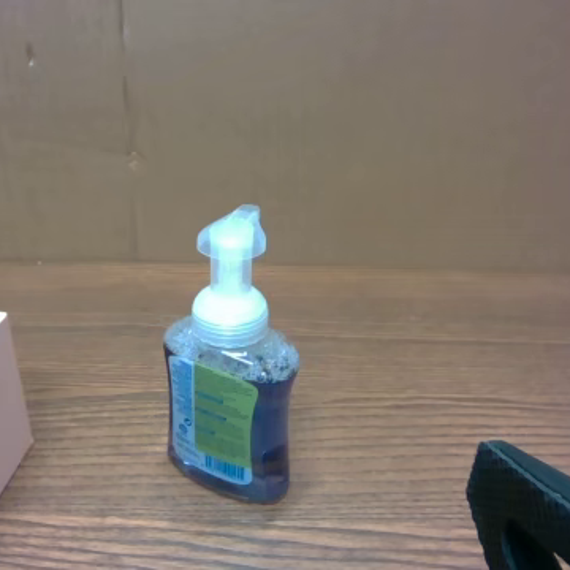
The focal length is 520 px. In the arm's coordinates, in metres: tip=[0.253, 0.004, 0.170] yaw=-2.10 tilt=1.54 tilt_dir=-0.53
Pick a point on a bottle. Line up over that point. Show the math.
Bottle: at (231, 358)
Going straight down, the gripper lands: below the picture
Offset right in the picture ~ 0.007 m
Offset up in the picture ~ 0.159 m
Picture right, in the arm's axes = (cos(yaw), sin(yaw)) = (cos(-2.10), sin(-2.10)) = (-0.505, -0.863)
Picture up, in the arm's axes = (-sin(yaw), cos(yaw)) = (0.863, -0.505)
Move = offset right * picture right + offset up * picture up = 0.007 * (-0.505, -0.863) + 0.159 * (0.863, -0.505) = (0.134, -0.086) m
Target = tip + move = (0.253, 0.004) + (0.134, -0.086) = (0.387, -0.082) m
Distance to move = sqrt(0.134**2 + (-0.086)**2) = 0.159 m
Lined up to begin with (within 0.02 m)? 0.159 >= 0.02, so no
